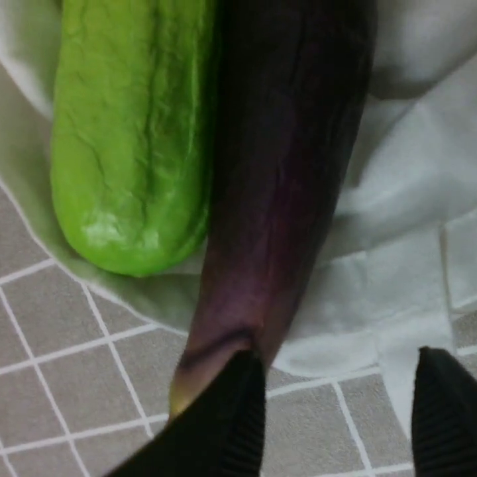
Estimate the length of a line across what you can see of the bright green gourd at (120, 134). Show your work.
Real size ≈ 4.2 cm
Endpoints: (52, 130), (211, 141)
Size in pixels = √((211 - 52)² + (141 - 130)²) = 159 px
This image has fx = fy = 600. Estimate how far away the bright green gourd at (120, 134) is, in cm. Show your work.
Distance from the camera = focal length · real size / size in pixels = 600 · 4.2 / 159 = 15.8 cm
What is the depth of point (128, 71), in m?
0.150
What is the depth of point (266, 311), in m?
0.158
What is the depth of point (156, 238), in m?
0.155
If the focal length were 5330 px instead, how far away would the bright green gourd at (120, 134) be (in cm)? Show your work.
Distance from the camera = focal length · real size / size in pixels = 5330 · 4.2 / 159 = 140.8 cm
